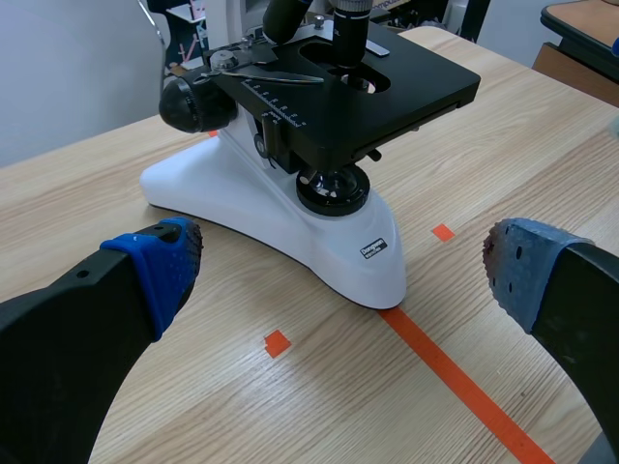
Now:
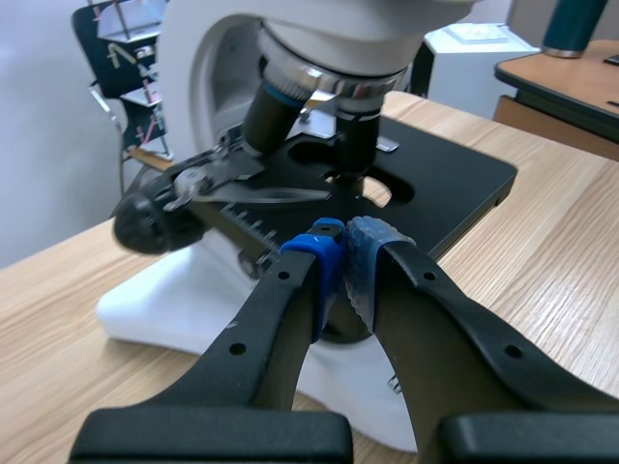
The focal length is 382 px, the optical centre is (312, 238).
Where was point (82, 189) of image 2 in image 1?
[125, 102]
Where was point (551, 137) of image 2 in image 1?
[586, 91]
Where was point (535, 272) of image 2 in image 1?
[517, 199]
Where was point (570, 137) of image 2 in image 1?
[604, 92]
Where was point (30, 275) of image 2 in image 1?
[87, 154]
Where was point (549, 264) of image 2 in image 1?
[533, 195]
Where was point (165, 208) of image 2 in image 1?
[201, 91]
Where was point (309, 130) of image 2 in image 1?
[320, 35]
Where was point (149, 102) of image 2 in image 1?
[193, 19]
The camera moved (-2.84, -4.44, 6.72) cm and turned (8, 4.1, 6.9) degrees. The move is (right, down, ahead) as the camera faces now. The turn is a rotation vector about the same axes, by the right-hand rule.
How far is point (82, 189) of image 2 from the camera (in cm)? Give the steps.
Match in image 1: (125, 102)
Lens distortion: small
With the camera's turn undone = (125, 102) rotated by (-8, -4.1, -6.9) degrees = (85, 180)
Shift in y = 180 - 189 = -9 px, too small to triangulate
Estimated depth: about 129.7 cm
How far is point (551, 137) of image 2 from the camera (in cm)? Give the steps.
Match in image 1: (586, 91)
Lens distortion: small
With the camera's turn undone = (586, 91) rotated by (-8, -4.1, -6.9) degrees = (521, 127)
Shift in x = 521 - 551 = -30 px
Pixels from centre = 521 - 312 = 209 px
Depth = (focal length * move right - pixels from centre * move ahead) / shift = (382 * (-2.84) - 209 * 6.72) / (-30) = (-1084.88 - 1404.48) / (-30) = -2489.36 / (-30) = 83.0 cm
